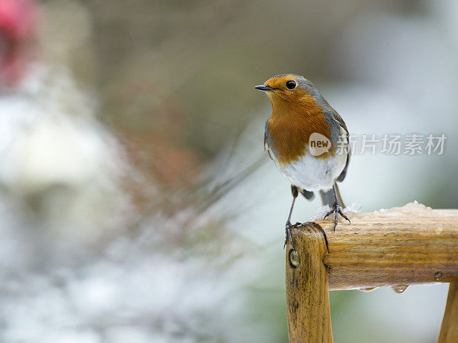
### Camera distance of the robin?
roughly 0.611 m

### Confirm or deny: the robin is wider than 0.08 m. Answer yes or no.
no

